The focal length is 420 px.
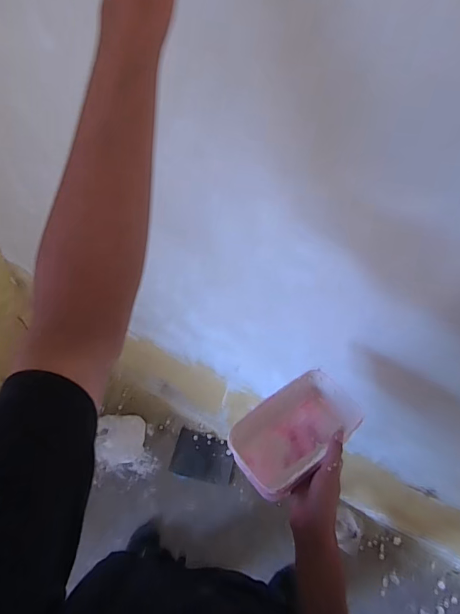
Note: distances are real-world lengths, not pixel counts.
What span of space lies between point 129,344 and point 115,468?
45.0cm

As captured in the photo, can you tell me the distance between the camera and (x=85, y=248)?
30.7 cm

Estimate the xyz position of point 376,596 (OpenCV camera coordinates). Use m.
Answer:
(0.494, 0.974, 1.426)

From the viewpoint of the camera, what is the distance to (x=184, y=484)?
1.520 meters

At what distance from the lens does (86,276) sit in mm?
311

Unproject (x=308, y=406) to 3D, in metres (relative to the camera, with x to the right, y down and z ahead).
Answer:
(0.128, 0.161, 0.688)

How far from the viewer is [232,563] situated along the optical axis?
137.2 cm

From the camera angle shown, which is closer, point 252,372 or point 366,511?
point 252,372

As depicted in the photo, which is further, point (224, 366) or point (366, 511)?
point (366, 511)

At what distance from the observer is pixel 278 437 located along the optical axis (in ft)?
2.136

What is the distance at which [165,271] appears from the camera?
34.05 inches

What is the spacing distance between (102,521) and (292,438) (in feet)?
3.573

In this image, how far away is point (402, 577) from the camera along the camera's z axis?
4.751ft

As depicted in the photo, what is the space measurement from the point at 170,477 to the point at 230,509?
0.247 meters

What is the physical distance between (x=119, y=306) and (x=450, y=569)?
5.460ft

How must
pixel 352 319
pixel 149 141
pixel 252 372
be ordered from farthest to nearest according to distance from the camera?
pixel 252 372, pixel 352 319, pixel 149 141

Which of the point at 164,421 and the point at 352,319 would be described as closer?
the point at 352,319

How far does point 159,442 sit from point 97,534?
356 mm

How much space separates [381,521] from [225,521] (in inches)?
22.01

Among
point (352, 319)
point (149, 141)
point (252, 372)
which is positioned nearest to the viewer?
point (149, 141)

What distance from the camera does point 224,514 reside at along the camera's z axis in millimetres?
1451

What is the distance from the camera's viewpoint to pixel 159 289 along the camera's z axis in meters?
0.956

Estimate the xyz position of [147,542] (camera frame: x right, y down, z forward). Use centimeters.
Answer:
(-28.1, 80.4, 144.5)
